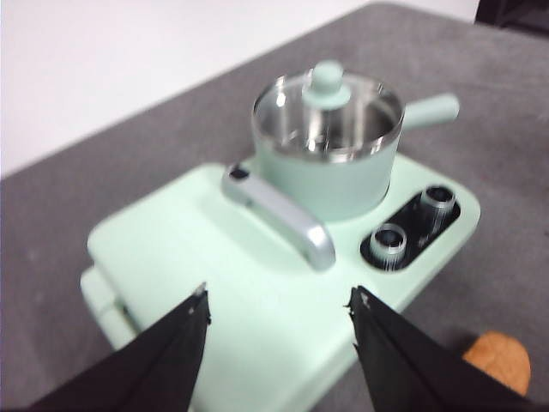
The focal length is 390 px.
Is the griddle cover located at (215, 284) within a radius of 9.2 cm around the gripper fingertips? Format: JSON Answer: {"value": false}
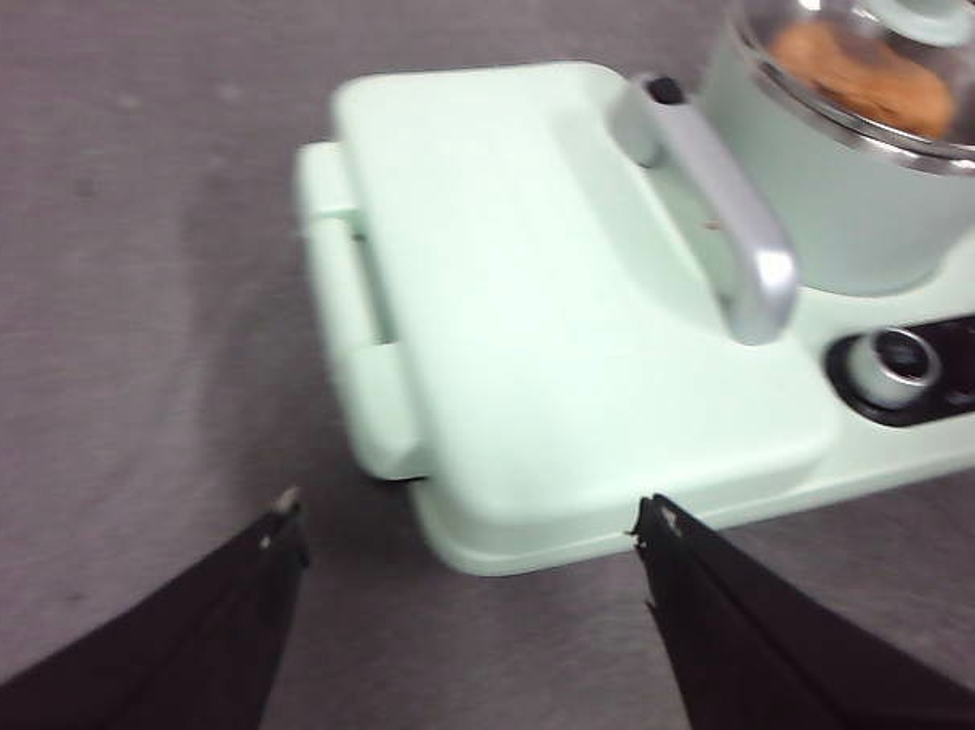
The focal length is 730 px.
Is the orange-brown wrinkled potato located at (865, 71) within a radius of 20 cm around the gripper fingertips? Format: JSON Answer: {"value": false}
